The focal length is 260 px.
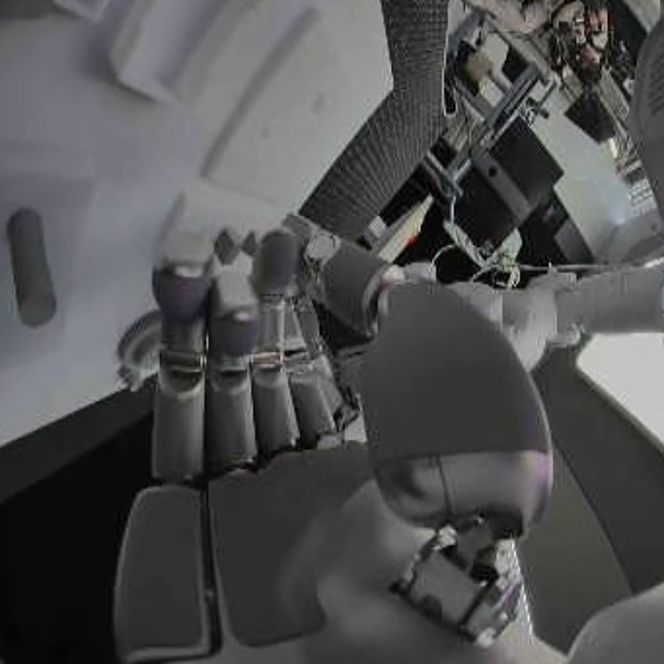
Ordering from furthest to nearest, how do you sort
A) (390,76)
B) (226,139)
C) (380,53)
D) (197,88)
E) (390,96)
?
(390,96) > (390,76) > (380,53) > (226,139) > (197,88)

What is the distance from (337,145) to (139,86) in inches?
8.62

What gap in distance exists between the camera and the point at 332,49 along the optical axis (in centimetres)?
13.6

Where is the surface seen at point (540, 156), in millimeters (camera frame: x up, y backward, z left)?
(556, -760, -863)

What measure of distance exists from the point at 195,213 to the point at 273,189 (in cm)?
8.2

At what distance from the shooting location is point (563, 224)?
1754mm

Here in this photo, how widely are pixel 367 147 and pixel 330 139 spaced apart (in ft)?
0.34

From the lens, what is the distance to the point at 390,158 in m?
0.41

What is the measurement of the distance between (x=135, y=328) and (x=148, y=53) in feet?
0.60

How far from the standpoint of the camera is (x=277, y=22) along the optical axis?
0.327ft

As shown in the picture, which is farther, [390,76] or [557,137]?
[557,137]

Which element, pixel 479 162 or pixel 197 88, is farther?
pixel 479 162

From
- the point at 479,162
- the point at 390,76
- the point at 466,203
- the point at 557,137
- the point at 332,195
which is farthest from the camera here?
the point at 557,137

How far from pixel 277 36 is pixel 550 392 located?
8.026ft

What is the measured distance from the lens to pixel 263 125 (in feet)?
0.49

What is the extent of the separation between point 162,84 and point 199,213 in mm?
86

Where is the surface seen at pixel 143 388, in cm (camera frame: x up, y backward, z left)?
(-6.5, -29.0, 24.6)

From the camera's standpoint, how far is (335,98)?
0.598 feet

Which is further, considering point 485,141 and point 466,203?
point 466,203

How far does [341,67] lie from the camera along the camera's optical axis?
0.16 m

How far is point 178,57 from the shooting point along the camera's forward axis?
0.08 meters

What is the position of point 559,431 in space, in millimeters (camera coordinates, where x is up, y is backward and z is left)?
(-670, -1505, -1728)

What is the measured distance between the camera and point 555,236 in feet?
5.90
